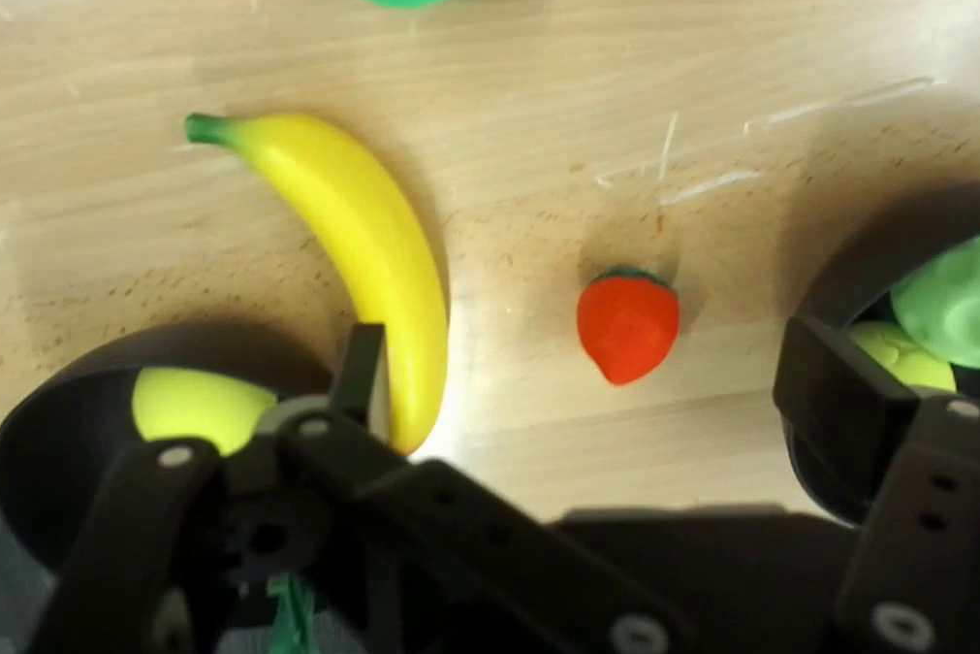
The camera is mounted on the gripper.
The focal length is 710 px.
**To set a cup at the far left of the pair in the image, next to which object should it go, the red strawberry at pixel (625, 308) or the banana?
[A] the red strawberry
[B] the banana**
[B]

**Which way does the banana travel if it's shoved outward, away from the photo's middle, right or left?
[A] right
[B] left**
[B]

